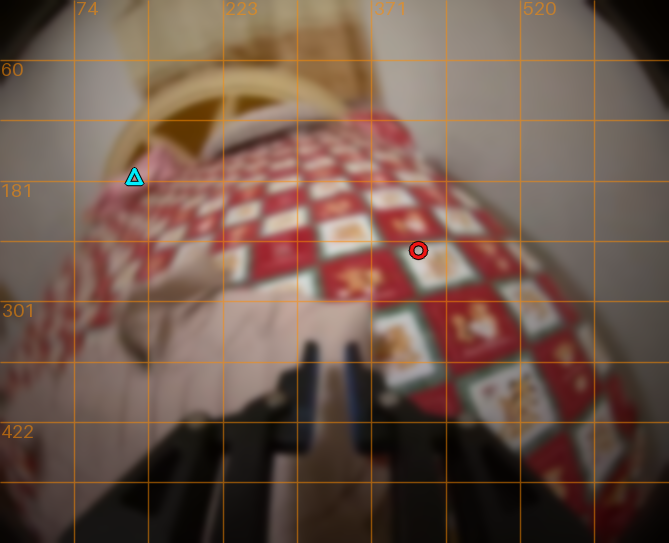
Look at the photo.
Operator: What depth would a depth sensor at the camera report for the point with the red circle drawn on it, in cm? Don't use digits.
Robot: Thirty-one centimetres.
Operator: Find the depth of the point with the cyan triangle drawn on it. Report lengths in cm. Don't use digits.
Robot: Ninety-six centimetres.
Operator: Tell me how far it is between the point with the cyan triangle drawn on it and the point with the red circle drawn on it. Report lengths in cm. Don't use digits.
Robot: One hundred thirty-eight centimetres.
